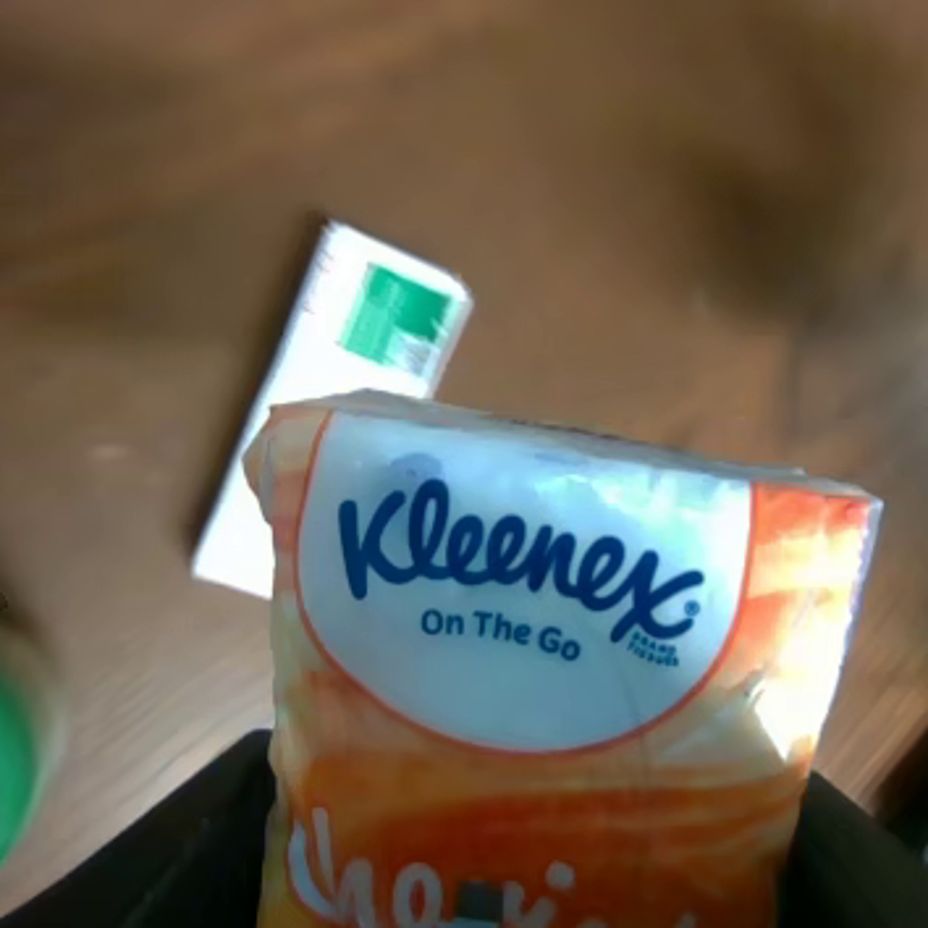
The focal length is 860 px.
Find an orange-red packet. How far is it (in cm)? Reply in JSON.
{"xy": [564, 593], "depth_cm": 6.7}
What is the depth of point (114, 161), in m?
0.283
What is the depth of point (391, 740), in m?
0.069
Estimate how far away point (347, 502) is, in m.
0.069
